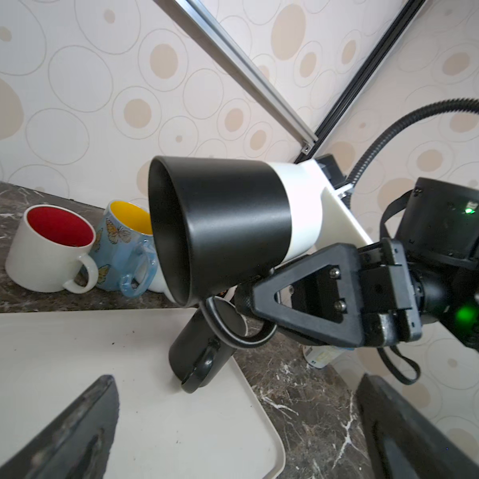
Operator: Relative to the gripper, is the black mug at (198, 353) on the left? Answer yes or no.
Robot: Yes.
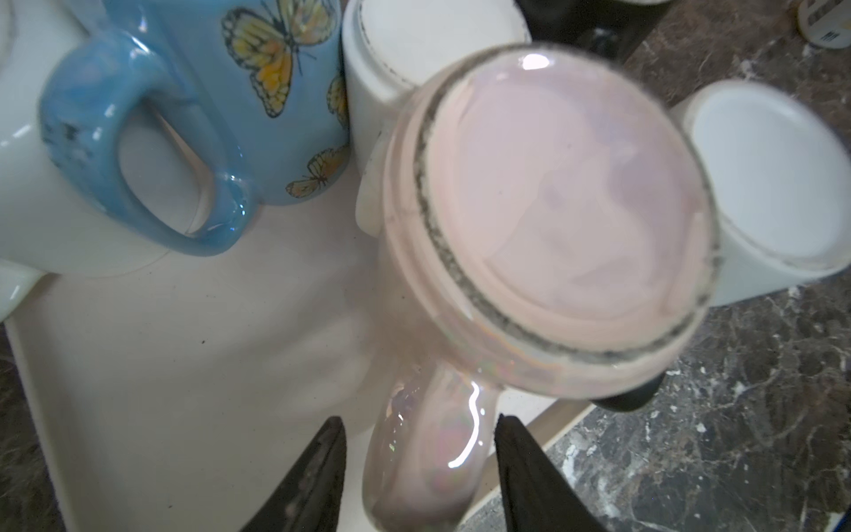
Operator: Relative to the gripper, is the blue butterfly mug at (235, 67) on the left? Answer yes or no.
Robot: Yes.
